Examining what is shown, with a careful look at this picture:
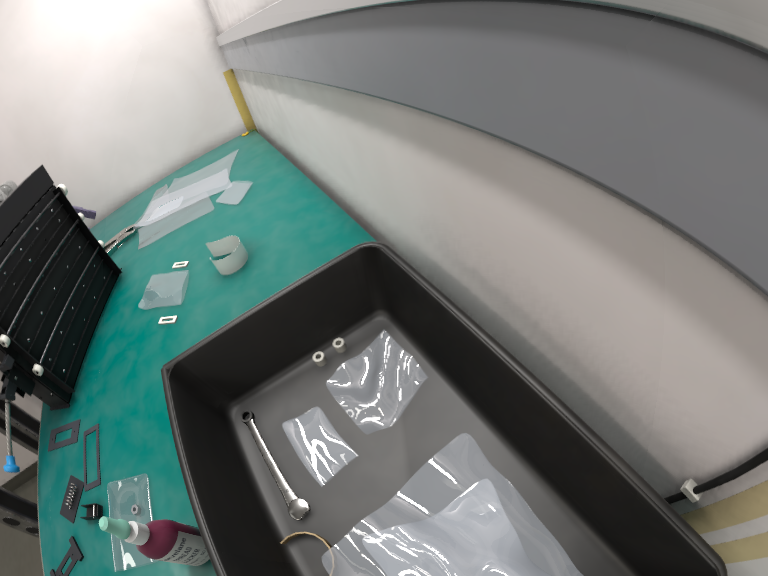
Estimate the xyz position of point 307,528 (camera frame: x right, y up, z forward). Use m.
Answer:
(-0.059, -0.185, 0.228)

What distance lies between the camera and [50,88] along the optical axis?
0.530 metres

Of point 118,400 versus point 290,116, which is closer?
point 118,400

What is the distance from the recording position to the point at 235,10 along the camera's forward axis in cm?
47.3

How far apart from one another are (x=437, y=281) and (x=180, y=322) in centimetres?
33.5

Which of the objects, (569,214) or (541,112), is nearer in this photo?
(541,112)

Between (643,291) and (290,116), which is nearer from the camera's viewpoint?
(643,291)

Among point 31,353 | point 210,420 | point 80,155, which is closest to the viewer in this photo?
point 210,420

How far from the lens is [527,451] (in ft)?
0.744

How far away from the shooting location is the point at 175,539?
7.20 inches

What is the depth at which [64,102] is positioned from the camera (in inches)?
22.73

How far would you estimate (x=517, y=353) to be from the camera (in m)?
0.290

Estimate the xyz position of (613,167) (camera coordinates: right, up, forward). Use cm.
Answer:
(9.0, 4.7, 11.5)

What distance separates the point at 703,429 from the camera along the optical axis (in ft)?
0.412

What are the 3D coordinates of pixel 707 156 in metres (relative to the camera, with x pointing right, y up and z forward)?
(0.103, 0.042, 0.076)

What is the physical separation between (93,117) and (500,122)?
1037 millimetres

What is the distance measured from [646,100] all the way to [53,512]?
0.631 metres

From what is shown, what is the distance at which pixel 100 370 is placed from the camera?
15.51 inches

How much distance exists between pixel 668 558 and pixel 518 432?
0.143 m

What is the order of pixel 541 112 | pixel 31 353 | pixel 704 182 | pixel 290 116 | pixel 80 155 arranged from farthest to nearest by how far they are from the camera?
pixel 80 155, pixel 290 116, pixel 31 353, pixel 541 112, pixel 704 182

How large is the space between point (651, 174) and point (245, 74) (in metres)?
0.852

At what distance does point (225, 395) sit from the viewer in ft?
1.016

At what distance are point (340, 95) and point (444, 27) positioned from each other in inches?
7.92
